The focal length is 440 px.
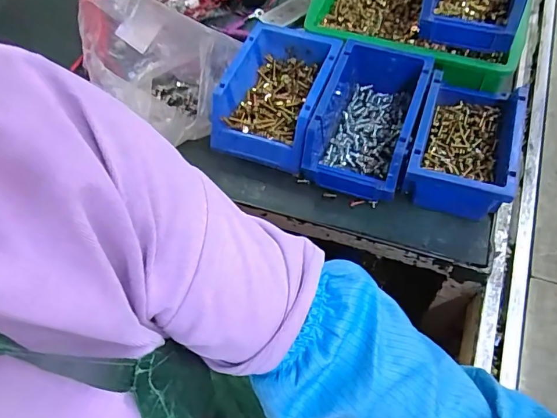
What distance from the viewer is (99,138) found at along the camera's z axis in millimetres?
195

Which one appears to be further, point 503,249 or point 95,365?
point 503,249

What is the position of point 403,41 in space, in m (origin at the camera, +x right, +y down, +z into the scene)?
(0.151, -0.199, 0.509)

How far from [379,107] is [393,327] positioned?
317mm

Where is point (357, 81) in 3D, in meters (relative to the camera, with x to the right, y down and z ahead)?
(0.101, -0.159, 0.537)

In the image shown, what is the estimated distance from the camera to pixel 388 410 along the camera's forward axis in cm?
26.5

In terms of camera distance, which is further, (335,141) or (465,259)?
(335,141)

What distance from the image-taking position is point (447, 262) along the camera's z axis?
429 millimetres

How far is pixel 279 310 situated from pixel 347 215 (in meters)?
0.242

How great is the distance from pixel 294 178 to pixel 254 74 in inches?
5.56

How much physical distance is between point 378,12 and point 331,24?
2.60 inches

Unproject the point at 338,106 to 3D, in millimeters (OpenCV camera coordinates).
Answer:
(76, -126, 532)

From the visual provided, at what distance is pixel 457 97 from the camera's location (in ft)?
1.623

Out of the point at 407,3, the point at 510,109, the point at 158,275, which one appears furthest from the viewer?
the point at 407,3

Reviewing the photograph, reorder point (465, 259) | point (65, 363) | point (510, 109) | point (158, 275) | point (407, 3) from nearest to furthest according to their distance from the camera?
point (65, 363)
point (158, 275)
point (465, 259)
point (510, 109)
point (407, 3)

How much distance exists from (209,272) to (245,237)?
0.031m

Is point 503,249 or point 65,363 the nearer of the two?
point 65,363

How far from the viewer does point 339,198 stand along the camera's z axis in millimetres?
475

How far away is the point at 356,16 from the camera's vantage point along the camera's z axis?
551 mm

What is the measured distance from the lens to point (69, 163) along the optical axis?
7.01 inches

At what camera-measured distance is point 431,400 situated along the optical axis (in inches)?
10.35

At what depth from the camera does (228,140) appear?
0.493 meters

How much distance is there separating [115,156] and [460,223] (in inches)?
14.42
